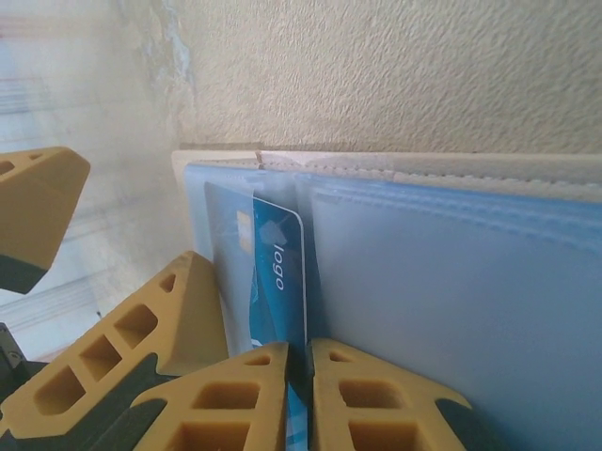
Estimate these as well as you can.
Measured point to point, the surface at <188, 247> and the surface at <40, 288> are 58.0 cm apart.
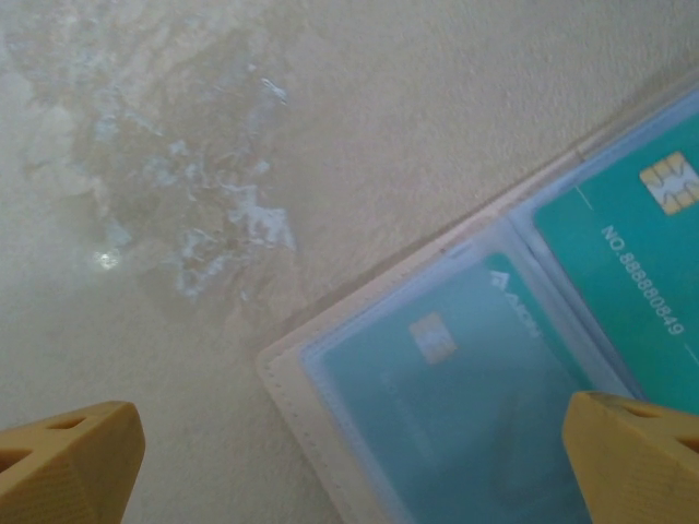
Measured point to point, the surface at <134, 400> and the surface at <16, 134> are 11.1 cm apart.
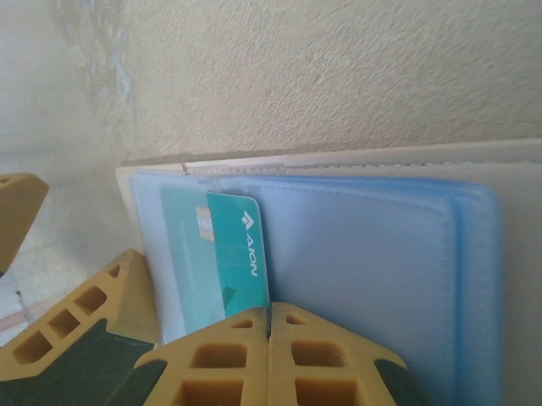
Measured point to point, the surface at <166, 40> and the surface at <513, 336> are 11.8 cm apart.
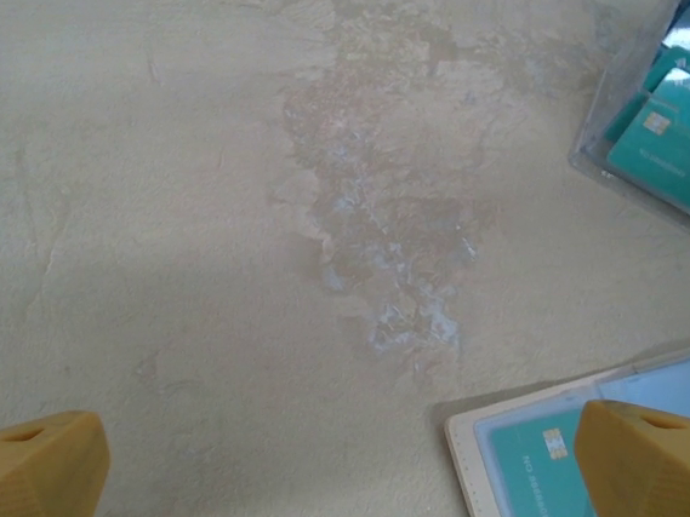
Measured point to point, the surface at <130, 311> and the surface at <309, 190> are 9.6 cm apart.
